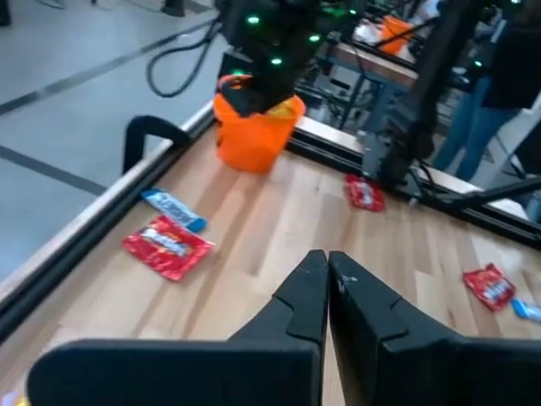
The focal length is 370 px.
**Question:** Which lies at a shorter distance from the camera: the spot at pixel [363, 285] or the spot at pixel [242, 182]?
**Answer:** spot at pixel [363, 285]

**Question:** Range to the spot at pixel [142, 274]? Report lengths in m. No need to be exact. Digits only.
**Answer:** 0.42

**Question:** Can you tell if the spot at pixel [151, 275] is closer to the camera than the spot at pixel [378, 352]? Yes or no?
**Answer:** no

